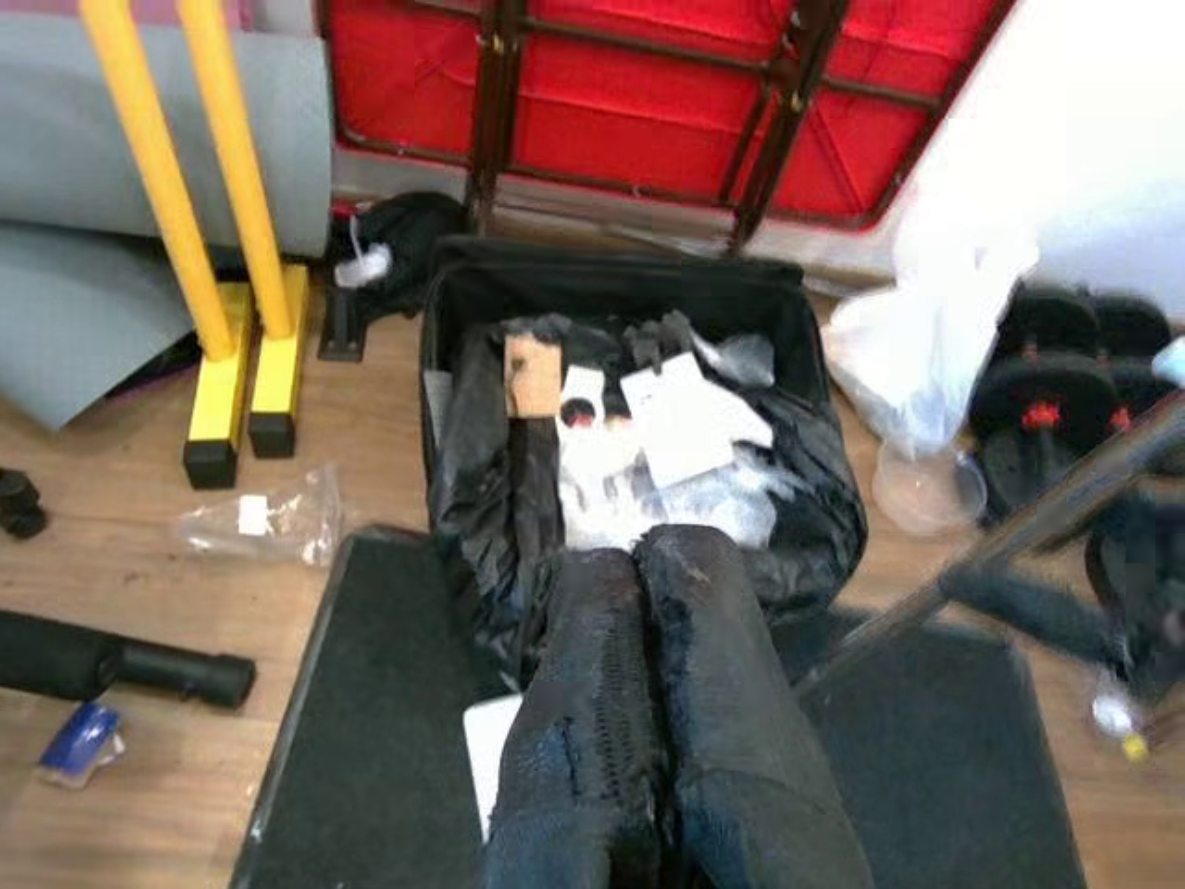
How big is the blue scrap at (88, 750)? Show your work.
True span ≈ 5.9 cm
Opposite edges: (63, 725), (104, 766)
Span in pixels = √((104 - 63)² + (766 - 725)²) = 58 px
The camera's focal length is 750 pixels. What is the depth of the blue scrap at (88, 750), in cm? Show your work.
Depth = focal length · true span / span in pixels = 750 · 5.9 / 58 = 76.3 cm
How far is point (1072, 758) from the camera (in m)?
0.974
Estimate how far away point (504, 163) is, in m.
1.069
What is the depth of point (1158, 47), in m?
1.039
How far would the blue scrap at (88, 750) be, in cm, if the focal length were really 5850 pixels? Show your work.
Depth = focal length · true span / span in pixels = 5850 · 5.9 / 58 = 595.1 cm
